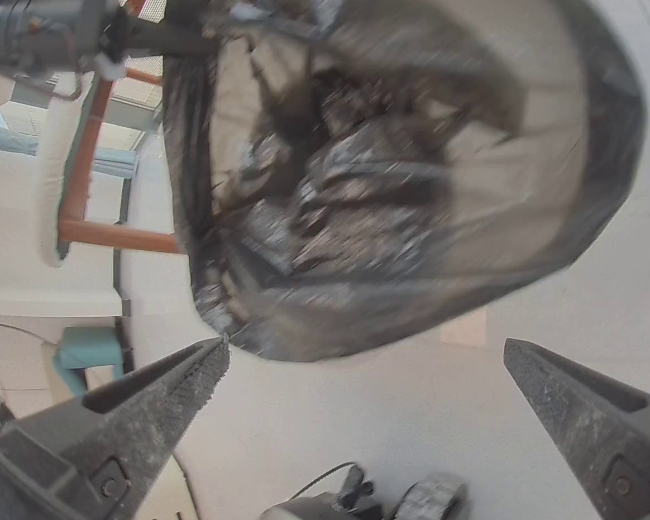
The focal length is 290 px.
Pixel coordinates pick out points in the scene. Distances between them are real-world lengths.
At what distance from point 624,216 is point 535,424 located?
0.869ft

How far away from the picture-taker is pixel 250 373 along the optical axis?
0.726 meters

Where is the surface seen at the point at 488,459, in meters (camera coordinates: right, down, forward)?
(0.204, 0.278, 0.319)

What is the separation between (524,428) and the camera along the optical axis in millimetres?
288

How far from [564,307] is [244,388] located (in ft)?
2.448

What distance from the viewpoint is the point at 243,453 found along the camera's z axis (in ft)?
2.605

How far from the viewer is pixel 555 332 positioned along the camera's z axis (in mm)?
269

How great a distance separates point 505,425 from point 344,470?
321 mm

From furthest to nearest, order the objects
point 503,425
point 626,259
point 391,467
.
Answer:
point 391,467, point 503,425, point 626,259

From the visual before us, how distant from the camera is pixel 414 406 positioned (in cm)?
40.1

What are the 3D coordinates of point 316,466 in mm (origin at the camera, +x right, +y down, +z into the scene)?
(-28, 433, 557)

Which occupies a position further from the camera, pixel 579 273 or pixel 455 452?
pixel 455 452

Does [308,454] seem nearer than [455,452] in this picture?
No

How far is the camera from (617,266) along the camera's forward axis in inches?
8.58

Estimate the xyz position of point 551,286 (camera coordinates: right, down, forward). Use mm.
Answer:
(256, 41, 273)

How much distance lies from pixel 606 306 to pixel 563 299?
50 mm

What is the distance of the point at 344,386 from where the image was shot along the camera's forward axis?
0.497 m

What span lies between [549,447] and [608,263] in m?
0.234

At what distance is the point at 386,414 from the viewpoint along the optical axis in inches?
17.16

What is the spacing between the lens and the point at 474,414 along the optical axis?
0.336m

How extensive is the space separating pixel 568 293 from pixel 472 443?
9.32 inches

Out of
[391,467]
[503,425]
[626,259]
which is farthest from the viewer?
[391,467]
